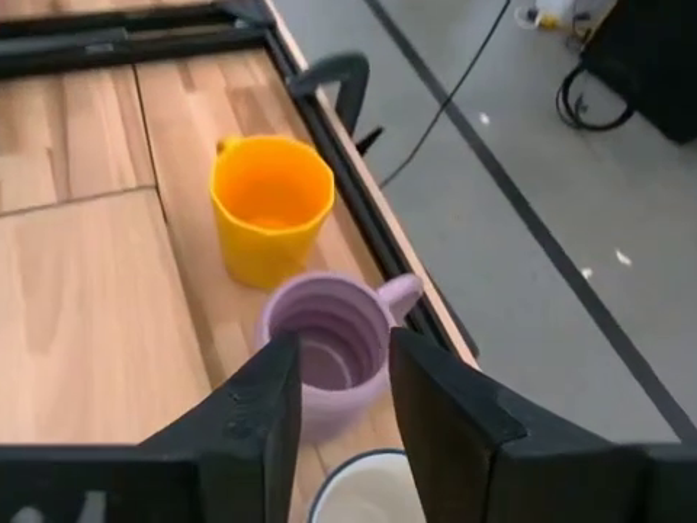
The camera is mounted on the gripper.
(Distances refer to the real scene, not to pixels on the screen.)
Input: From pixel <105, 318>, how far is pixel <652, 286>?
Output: 69.2 in
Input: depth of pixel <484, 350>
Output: 54.2 in
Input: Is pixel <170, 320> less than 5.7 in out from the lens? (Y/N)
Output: N
